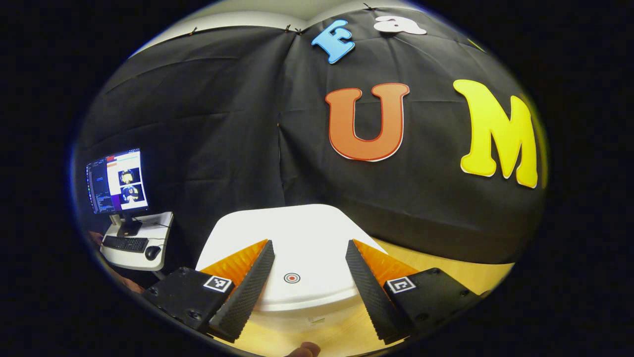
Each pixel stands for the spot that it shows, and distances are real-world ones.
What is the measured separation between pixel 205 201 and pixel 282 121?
1.973 ft

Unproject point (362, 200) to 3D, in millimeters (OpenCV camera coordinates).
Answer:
(155, 71, 506)

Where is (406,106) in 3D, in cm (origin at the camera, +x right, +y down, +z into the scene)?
(25.7, -24.0, 34.8)

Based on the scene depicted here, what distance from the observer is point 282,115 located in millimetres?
711

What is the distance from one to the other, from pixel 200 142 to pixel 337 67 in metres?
0.71

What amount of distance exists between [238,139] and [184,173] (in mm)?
352

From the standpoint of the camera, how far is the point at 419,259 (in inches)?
14.59

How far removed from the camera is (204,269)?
75 millimetres

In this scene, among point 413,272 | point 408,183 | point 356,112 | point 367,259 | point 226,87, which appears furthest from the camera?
point 226,87

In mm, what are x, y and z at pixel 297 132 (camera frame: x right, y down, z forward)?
(-81, -239, 656)

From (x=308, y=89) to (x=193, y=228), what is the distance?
39.49 inches

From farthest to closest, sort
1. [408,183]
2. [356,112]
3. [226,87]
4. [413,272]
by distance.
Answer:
[226,87], [356,112], [408,183], [413,272]

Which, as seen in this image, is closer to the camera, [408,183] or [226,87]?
[408,183]

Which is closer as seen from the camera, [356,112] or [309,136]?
[356,112]

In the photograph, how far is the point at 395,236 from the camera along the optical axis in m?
0.45

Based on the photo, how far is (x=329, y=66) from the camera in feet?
1.62

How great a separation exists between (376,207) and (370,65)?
0.56 meters

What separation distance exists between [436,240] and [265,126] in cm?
85.0

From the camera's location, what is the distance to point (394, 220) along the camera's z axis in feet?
1.44

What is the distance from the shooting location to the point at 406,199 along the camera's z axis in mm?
403

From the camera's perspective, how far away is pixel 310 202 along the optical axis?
27.06 inches

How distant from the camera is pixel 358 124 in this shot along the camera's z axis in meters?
0.46

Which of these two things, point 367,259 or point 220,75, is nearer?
point 367,259
